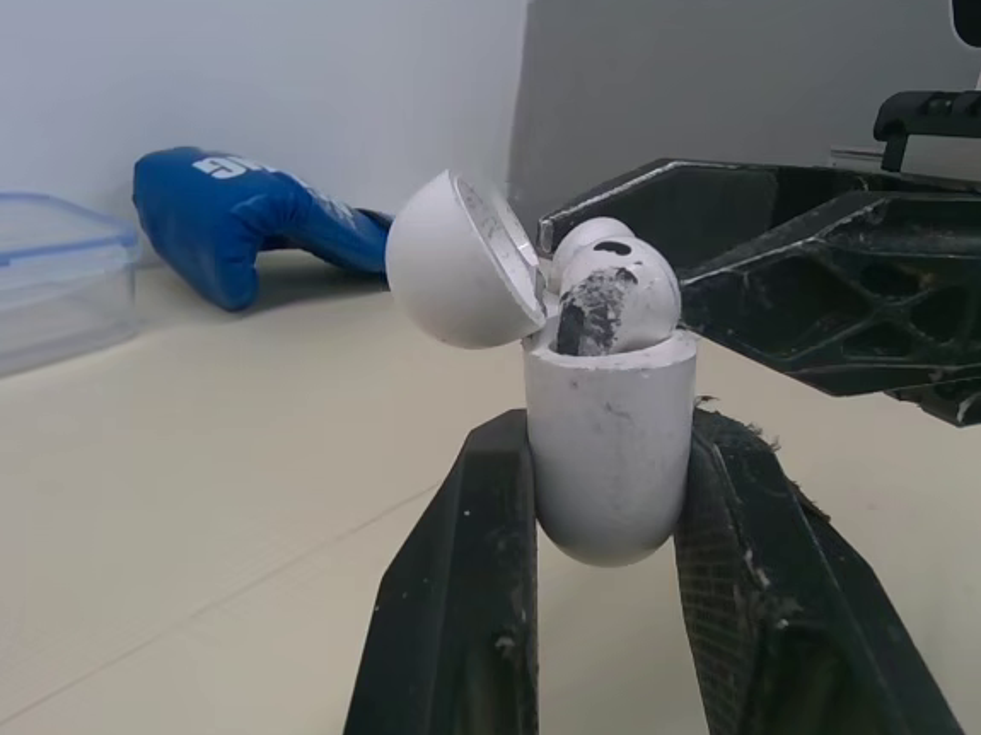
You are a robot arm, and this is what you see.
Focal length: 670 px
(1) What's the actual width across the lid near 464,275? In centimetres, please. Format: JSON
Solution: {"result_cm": 1.7}
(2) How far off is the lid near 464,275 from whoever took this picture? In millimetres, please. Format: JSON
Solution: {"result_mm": 72}
